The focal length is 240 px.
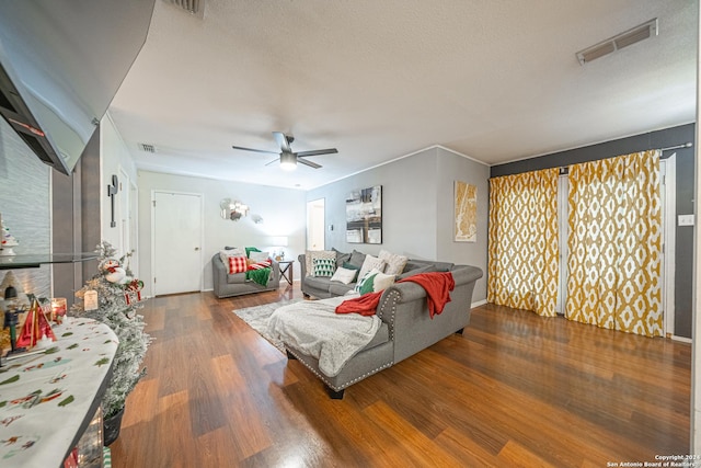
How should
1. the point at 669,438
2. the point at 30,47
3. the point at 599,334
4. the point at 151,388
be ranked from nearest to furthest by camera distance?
the point at 30,47
the point at 669,438
the point at 151,388
the point at 599,334

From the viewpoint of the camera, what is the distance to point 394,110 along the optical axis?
246cm

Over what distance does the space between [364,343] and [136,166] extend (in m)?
5.01

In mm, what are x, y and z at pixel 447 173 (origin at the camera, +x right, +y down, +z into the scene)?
(1440, -895, 3607)

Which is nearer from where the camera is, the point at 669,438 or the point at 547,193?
the point at 669,438

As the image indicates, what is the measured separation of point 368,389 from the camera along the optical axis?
1938 mm

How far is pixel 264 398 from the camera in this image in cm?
182

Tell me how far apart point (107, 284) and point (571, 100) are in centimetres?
387

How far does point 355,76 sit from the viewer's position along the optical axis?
1923 millimetres

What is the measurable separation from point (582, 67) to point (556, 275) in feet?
9.60

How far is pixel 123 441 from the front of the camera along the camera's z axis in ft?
4.70

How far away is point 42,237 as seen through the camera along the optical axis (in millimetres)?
1398

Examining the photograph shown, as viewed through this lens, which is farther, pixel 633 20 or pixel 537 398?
pixel 537 398

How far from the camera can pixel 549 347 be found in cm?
262

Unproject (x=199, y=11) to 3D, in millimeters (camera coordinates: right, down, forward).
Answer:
(-837, -1236, 1350)

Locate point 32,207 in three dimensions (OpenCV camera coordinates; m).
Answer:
(-1.70, -0.14, 1.30)

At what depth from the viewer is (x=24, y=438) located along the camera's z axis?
0.46m

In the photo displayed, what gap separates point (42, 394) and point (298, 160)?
121 inches

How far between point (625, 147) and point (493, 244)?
204cm

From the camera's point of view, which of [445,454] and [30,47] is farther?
[445,454]

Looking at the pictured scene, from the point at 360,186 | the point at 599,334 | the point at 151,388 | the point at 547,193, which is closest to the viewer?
the point at 151,388

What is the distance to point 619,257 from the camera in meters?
3.12

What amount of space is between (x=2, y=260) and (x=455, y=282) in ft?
9.34
